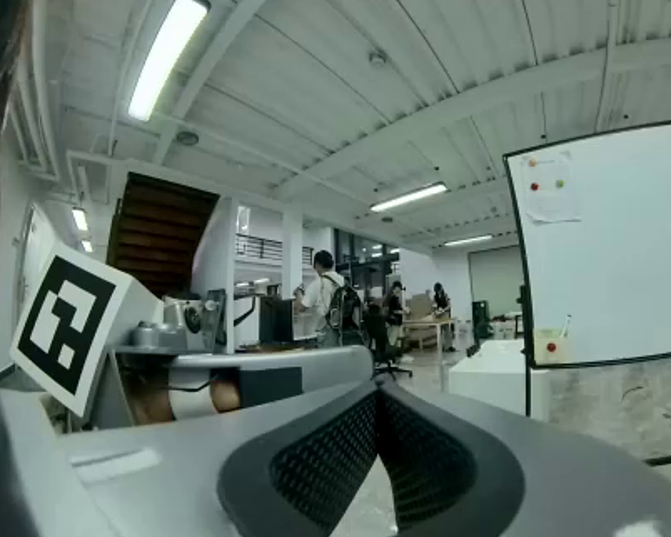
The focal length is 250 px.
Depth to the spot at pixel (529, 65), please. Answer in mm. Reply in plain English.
From the lens, the spot at pixel (529, 65) is about 1202 millimetres away.
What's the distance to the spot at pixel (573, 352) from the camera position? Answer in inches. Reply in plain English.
The spot at pixel (573, 352) sits 23.1 inches from the camera.
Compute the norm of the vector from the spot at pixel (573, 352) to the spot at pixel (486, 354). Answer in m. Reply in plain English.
From the spot at pixel (573, 352) to the spot at pixel (486, 354) it is 1.479 metres.
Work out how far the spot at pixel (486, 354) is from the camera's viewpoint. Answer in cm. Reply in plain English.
The spot at pixel (486, 354) has a depth from the camera of 188.6 centimetres.
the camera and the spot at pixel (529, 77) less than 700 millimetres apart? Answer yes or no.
no
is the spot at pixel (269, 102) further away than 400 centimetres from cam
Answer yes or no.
no
